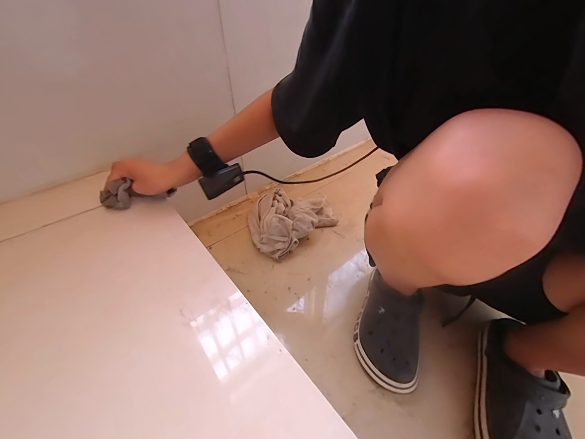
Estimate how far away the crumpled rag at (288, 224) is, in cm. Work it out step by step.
Opposite edges: (252, 241), (325, 197)
Physical size ≈ 22.8 cm
Size in the image = √((325 - 252)² + (241 - 197)²) = 85 px
Focal length ≈ 270 px
Distance = focal length × physical size / size in the image = 270 × 22.8 / 85 = 72.4 cm
